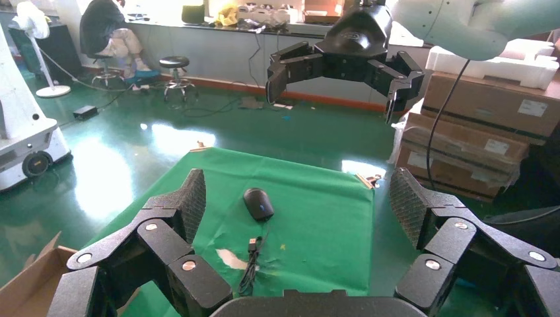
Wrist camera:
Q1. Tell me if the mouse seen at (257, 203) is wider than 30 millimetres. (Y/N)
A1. Y

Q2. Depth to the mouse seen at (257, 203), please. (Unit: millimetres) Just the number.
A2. 685

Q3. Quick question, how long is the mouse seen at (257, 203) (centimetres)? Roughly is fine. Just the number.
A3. 9

